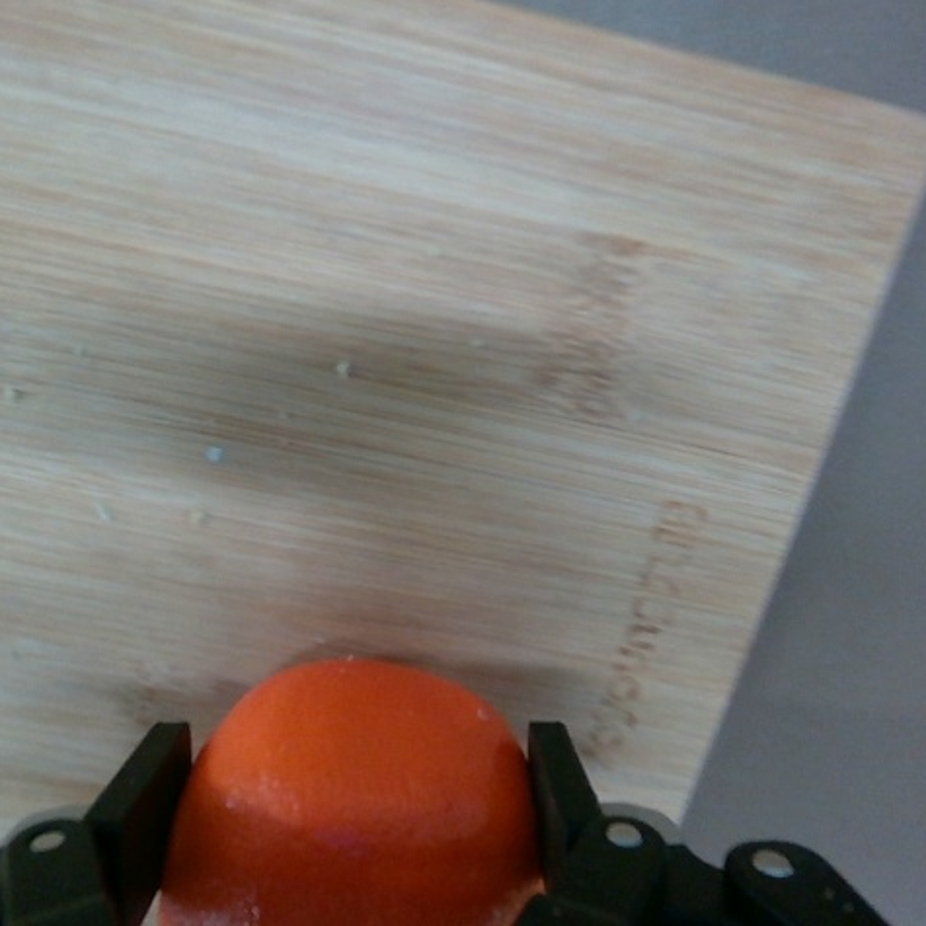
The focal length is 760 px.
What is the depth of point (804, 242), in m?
0.148
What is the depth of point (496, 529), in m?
0.164
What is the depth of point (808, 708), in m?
0.192
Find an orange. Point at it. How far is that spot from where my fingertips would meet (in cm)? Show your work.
Where the fingertips would meet: at (358, 752), depth ≈ 16.4 cm
Orange: at (357, 794), depth ≈ 12.4 cm
Ahead = object depth − fingertip depth = 12.4 − 16.4 = -4.0 cm
Right of the fingertips ≈ 0.2 cm
Down from the fingertips ≈ -0.8 cm
Total distance = √(ahead² + right² + down²) = √((-4.0)² + 0.2² + (-0.8)²) = 4.1 cm
